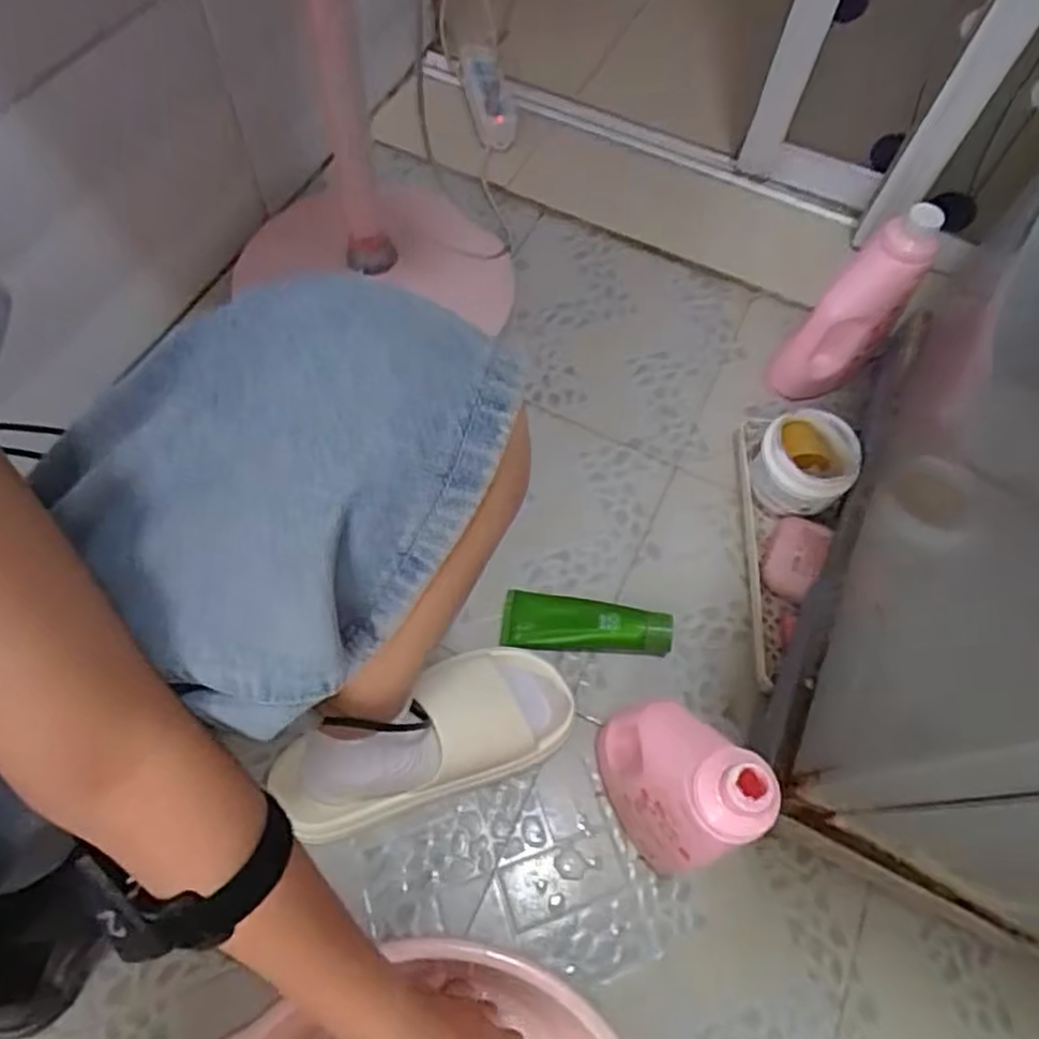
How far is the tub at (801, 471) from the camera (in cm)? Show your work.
Endpoints: (750, 462), (862, 462)
Actual size ≈ 11.8 cm
Size in pixels = 862 - 750 = 112 px
Focal length ≈ 720 px
Distance = focal length · actual size / size in pixels = 720 · 11.8 / 112 = 75.9 cm
